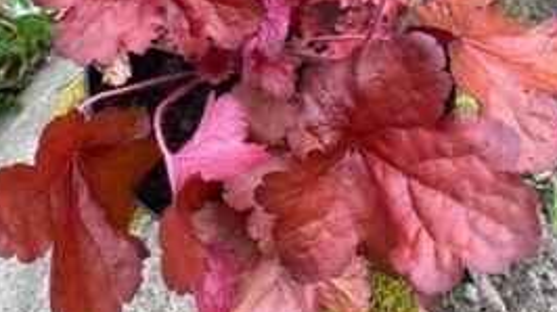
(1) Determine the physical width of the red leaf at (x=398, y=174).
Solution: 11.4 cm
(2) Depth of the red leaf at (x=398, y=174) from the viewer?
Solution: Maybe 67.2 cm.
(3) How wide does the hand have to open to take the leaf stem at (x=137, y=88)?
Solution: About 0.3 cm across.
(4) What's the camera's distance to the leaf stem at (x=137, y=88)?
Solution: Its depth is about 77.4 cm.
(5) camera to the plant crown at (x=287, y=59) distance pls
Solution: I'd say 72.3 cm.
